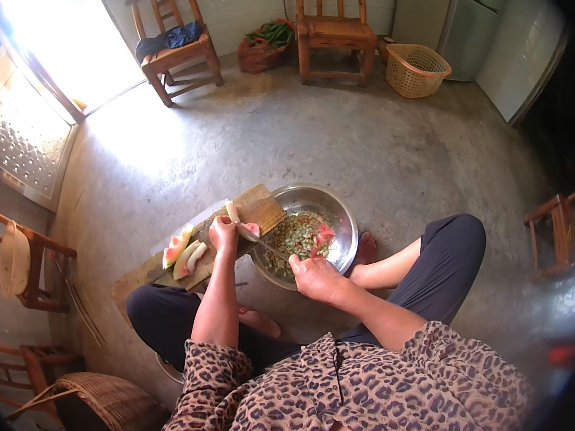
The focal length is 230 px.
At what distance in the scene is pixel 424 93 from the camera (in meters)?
0.986

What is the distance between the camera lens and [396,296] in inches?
16.43

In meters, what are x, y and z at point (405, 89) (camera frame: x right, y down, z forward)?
(0.670, -0.673, 0.980)

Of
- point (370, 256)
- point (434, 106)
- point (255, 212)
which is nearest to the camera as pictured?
point (255, 212)

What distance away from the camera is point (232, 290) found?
424 mm

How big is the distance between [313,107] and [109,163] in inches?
46.97

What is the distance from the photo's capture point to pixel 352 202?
840mm

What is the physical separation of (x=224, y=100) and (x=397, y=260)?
1095mm

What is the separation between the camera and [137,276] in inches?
22.36

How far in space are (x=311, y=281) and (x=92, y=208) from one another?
121.0 centimetres

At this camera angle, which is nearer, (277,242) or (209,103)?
(277,242)

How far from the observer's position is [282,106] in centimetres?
101.7

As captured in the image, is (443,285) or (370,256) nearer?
(443,285)

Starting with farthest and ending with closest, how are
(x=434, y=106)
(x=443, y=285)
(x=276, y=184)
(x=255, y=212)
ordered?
(x=434, y=106) → (x=276, y=184) → (x=255, y=212) → (x=443, y=285)

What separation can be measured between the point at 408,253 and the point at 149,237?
3.089ft

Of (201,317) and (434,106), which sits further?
(434,106)

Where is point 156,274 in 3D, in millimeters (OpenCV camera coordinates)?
(-379, 179, 568)

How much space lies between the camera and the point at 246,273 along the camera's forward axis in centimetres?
77.2

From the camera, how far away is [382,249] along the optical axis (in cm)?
78.4

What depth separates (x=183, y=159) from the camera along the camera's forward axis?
949 millimetres

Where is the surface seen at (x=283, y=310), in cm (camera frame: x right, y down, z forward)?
(-1.2, 33.7, 75.2)

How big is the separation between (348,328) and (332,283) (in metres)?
0.433

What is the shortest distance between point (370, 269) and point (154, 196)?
91.0cm
